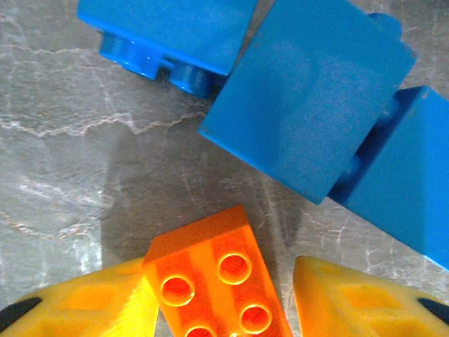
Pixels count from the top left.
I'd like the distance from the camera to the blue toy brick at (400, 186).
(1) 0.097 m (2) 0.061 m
2
